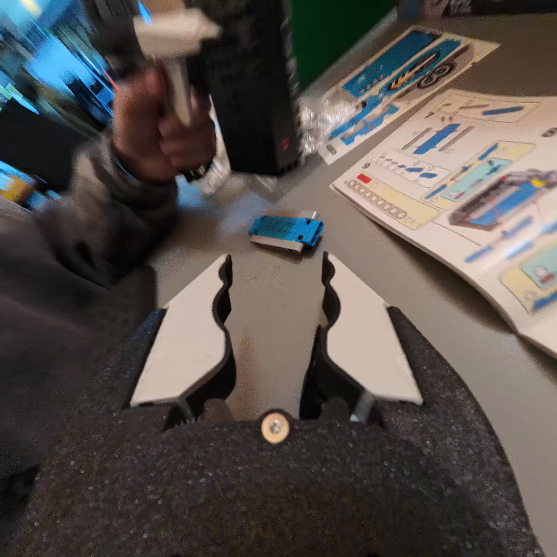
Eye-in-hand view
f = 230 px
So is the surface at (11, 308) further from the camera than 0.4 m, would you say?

No.

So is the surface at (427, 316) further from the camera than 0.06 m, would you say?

Yes.

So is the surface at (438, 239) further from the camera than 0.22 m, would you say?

No.

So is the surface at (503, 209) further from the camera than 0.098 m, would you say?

Yes.

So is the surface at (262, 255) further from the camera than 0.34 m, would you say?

No.

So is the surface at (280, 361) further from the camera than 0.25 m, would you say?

No.

